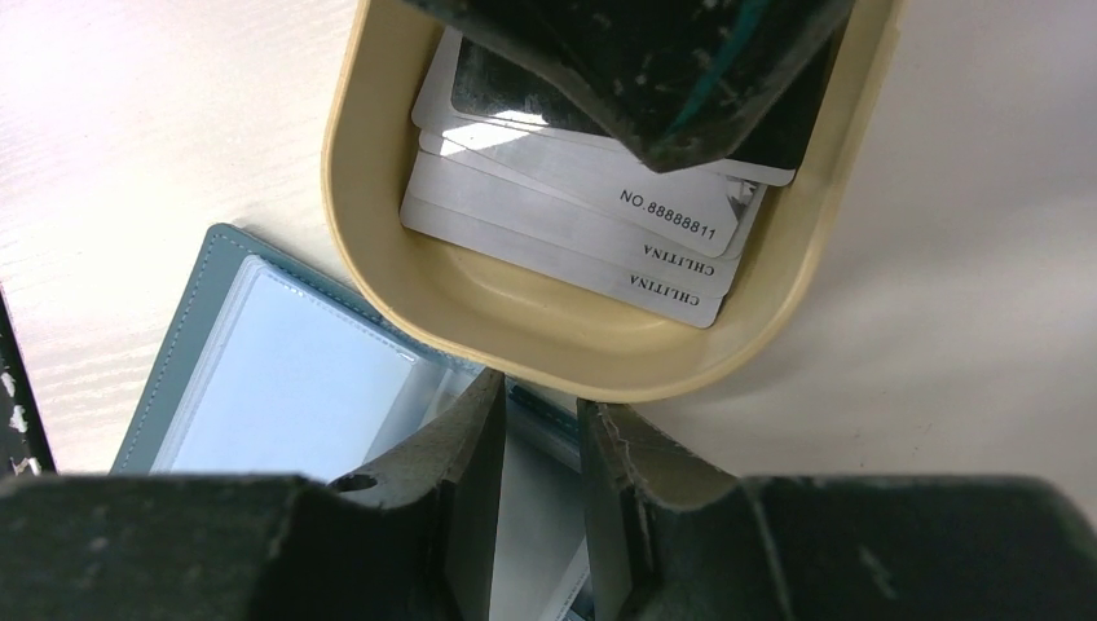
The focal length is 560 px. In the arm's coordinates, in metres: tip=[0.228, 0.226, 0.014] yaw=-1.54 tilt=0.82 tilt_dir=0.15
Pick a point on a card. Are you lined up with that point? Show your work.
Card: pixel (458, 229)
Going straight down, the gripper lands at: (542, 371)
Gap right in the image: about -0.021 m
Gap up in the image: about 0.039 m
Image right, in the arm's axes = (cos(yaw), sin(yaw)) = (cos(-1.54), sin(-1.54)) = (0.031, -1.000)
Image up, in the arm's axes = (-sin(yaw), cos(yaw)) = (1.000, 0.031)
Move = gap right * image right + gap up * image up = -0.021 * (0.031, -1.000) + 0.039 * (1.000, 0.031) = (0.038, 0.022) m
Goal = tip + move = (0.228, 0.226) + (0.038, 0.022) = (0.266, 0.248) m
Distance to move = sqrt(0.038^2 + 0.022^2) = 0.044 m
Lined up (within 0.02 m)? 0.044 >= 0.02, so no
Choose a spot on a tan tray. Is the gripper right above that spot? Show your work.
Tan tray: pixel (558, 335)
Going straight down, the gripper lands at: (542, 371)
Gap right in the image: about 0.005 m
Gap up in the image: about 0.012 m
Image right, in the arm's axes = (cos(yaw), sin(yaw)) = (cos(-1.54), sin(-1.54)) = (0.031, -1.000)
Image up, in the arm's axes = (-sin(yaw), cos(yaw)) = (1.000, 0.031)
Move = gap right * image right + gap up * image up = 0.005 * (0.031, -1.000) + 0.012 * (1.000, 0.031) = (0.012, -0.005) m
Goal = tip + move = (0.228, 0.226) + (0.012, -0.005) = (0.240, 0.221) m
Distance to move = sqrt(0.012^2 + (-0.005)^2) = 0.013 m
Lined up (within 0.02 m)? 0.013 < 0.02, so yes
